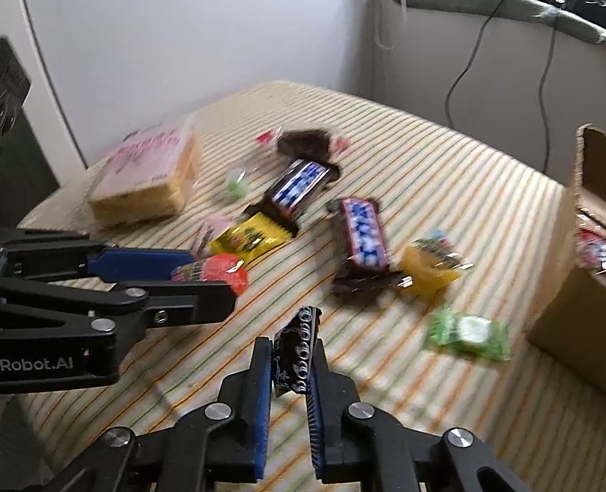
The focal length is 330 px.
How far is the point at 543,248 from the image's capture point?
0.196 metres

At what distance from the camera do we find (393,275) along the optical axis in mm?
174

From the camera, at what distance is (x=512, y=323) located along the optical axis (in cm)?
15.8

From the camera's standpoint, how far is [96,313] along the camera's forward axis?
0.281ft

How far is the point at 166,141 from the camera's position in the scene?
241mm

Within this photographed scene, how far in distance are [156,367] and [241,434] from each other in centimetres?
10.2

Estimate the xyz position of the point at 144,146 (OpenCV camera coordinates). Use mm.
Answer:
(-134, -88, 248)

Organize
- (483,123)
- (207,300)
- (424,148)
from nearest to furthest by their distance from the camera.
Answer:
(207,300) → (424,148) → (483,123)

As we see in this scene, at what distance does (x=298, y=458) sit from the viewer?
0.117 m

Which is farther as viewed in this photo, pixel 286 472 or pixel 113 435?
pixel 286 472

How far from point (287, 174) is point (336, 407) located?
18.5 cm

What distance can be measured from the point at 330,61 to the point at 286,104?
0.272 meters

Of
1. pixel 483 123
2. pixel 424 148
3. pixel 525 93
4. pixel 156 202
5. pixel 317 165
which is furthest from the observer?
pixel 483 123

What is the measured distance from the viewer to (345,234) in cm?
18.7

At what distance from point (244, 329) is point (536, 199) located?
265 millimetres

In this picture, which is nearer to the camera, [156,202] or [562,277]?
[562,277]

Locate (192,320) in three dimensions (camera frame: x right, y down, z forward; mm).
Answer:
(-43, 29, 119)

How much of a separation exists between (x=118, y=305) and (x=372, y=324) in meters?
0.122

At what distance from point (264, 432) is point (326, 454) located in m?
0.017

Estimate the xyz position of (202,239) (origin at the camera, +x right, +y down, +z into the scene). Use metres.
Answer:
(-0.066, -0.005, 0.210)

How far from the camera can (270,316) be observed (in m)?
0.170

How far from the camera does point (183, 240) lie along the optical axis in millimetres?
217

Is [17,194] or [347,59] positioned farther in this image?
[347,59]
